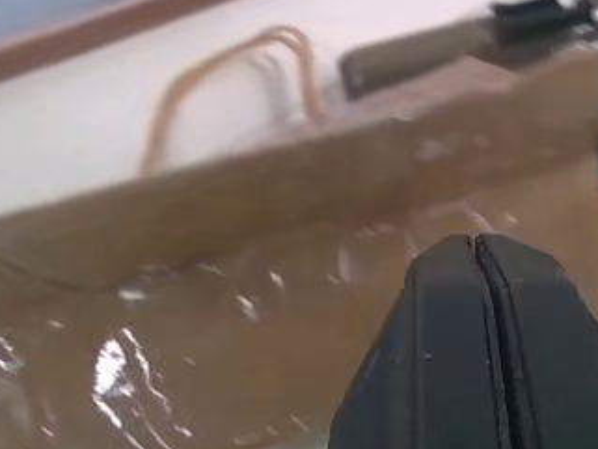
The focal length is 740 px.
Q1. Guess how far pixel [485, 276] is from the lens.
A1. The depth is 0.078m.

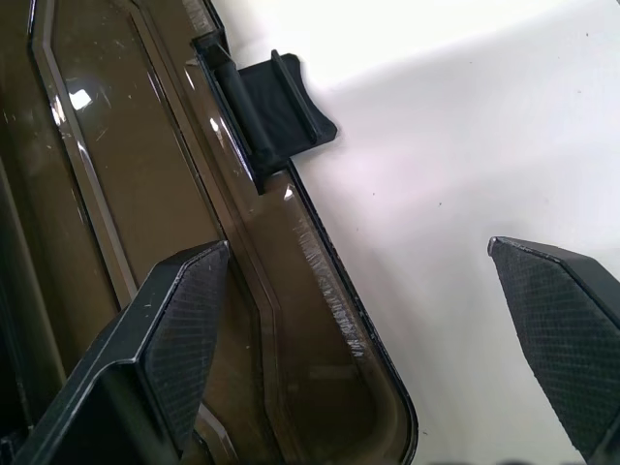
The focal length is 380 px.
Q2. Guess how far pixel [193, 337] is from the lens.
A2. The depth is 0.075m.

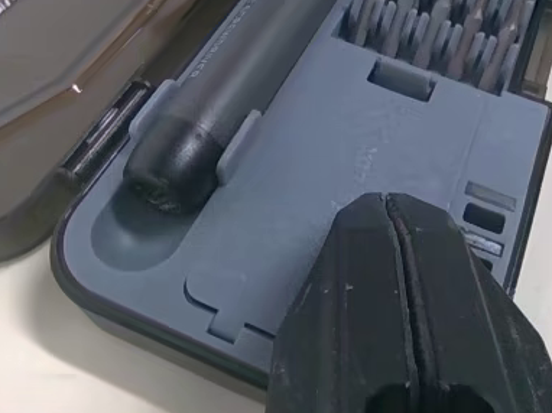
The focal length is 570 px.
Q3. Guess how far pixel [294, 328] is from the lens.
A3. The depth is 0.068m.

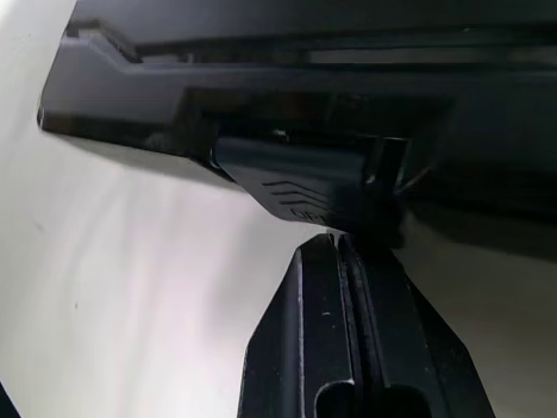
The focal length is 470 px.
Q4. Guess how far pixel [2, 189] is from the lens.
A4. The depth is 0.196m.

